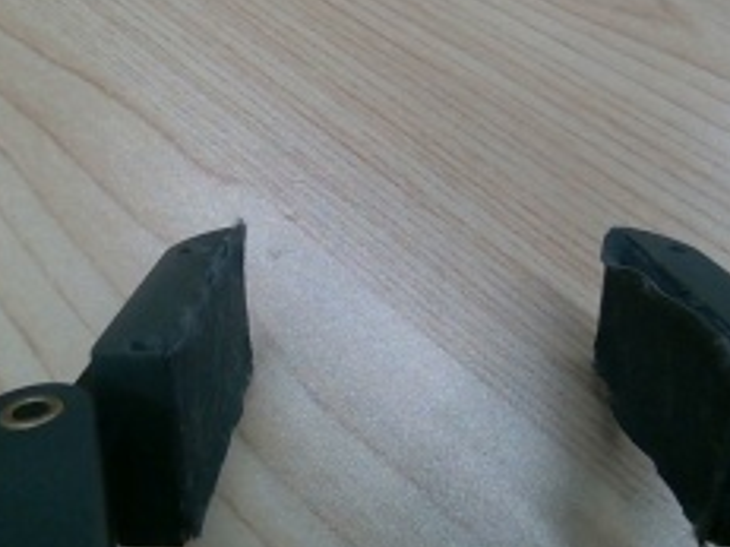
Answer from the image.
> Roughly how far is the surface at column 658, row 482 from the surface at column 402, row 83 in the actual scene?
8.5 cm
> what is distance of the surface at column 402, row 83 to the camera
13.7 cm
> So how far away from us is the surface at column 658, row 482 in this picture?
10.0 cm
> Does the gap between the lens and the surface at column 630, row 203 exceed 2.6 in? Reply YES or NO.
YES
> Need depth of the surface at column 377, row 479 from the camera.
10.1 cm
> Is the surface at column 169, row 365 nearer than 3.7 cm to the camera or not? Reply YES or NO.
NO
